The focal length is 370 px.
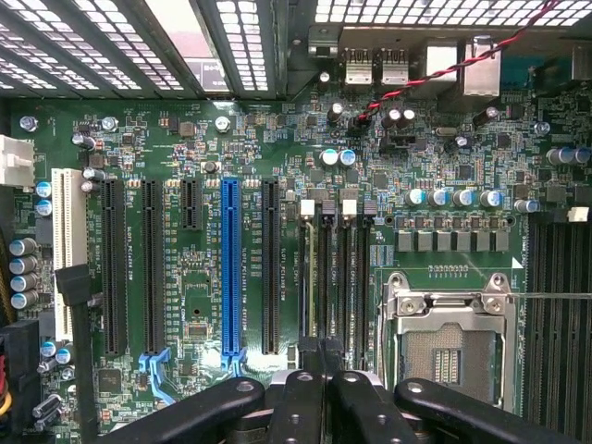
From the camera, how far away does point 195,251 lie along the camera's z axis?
193 millimetres

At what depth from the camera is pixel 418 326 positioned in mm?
191

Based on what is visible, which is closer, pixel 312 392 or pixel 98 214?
pixel 312 392

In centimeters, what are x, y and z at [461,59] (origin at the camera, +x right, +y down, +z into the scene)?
(7.7, -7.7, 16.6)

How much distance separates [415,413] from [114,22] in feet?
0.469

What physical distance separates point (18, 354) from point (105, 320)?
41mm

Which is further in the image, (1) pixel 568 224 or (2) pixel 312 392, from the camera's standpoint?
(1) pixel 568 224

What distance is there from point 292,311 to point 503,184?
0.437ft

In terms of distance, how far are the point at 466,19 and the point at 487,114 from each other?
0.169ft

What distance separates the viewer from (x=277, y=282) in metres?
0.194

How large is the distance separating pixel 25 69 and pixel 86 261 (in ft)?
0.302

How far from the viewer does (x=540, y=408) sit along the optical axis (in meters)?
0.200

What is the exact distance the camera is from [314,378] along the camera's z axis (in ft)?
0.341

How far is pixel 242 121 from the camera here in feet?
0.627

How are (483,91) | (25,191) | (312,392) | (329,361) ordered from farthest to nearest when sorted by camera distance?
(25,191), (483,91), (329,361), (312,392)

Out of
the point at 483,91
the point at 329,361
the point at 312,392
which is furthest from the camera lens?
the point at 483,91

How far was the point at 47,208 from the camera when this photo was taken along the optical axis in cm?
18.2

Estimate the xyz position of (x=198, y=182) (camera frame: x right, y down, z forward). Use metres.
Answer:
(-0.049, -0.022, 0.186)

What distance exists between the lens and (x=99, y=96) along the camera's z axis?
186 mm

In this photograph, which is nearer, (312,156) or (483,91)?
(483,91)

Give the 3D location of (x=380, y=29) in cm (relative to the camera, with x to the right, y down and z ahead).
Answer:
(3.7, -8.5, 15.5)

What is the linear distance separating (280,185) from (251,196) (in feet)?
0.055

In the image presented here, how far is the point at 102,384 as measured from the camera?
195 mm
